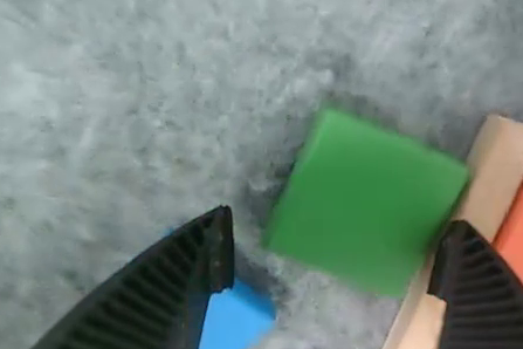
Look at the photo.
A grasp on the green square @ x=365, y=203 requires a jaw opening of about 3.6 cm.
